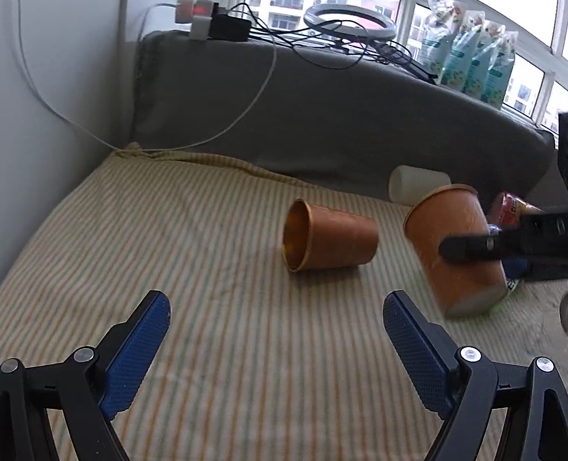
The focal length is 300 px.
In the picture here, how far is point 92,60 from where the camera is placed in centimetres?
33.3

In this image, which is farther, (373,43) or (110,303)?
(373,43)

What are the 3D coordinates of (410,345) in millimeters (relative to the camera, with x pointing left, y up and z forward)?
(-44, -40, 90)

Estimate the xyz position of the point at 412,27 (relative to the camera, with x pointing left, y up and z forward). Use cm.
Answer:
(-55.0, 83.9, 93.1)

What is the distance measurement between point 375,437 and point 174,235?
11.00 inches

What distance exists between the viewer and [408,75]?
41.5 cm

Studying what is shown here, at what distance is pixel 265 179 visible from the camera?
0.455m

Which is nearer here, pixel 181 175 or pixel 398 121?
pixel 181 175

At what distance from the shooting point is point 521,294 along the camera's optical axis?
1.046 feet

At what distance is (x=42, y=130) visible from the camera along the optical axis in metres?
0.276

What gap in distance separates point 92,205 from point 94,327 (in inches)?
7.23

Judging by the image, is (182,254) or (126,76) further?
(126,76)

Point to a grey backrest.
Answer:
(329, 119)

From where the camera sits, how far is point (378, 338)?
0.251 meters

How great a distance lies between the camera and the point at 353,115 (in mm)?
436

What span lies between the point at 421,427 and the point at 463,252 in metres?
0.146

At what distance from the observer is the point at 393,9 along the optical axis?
3.016 feet

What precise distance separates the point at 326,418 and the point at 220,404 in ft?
0.254

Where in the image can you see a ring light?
[348, 20]
